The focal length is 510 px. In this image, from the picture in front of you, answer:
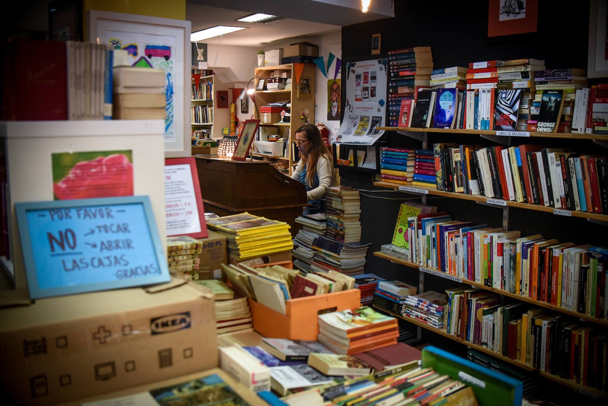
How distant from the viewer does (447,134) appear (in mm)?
3795

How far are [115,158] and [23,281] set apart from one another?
17.9 inches

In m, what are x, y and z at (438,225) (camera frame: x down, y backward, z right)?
(0.16, -3.54, 0.94)

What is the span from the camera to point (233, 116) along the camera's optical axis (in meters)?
8.73

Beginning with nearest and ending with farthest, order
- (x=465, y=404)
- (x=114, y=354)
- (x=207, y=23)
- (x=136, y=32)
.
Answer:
1. (x=114, y=354)
2. (x=465, y=404)
3. (x=136, y=32)
4. (x=207, y=23)

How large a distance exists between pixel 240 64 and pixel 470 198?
19.7 feet

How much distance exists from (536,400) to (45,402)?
254 cm

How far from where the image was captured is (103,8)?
7.70ft

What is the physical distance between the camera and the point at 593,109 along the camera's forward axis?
2.60 m

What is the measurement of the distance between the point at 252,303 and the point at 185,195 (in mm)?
649

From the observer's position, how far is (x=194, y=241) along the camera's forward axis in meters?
2.19

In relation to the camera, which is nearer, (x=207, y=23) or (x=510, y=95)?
(x=510, y=95)

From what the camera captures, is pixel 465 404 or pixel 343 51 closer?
pixel 465 404

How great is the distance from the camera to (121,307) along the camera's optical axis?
1.40 metres

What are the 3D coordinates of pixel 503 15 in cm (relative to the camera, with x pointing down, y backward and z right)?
(-122, -331, 130)

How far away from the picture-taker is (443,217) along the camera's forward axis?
3.74 metres

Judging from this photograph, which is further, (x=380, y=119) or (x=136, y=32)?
(x=380, y=119)

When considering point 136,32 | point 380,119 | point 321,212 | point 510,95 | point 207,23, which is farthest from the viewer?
point 207,23

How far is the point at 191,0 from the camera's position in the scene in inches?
139

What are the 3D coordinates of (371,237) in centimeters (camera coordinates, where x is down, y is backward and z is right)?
(31, -467, 62)

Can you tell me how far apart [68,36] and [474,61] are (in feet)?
8.60

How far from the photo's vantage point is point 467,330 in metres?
3.34

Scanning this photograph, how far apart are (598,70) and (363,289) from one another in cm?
239
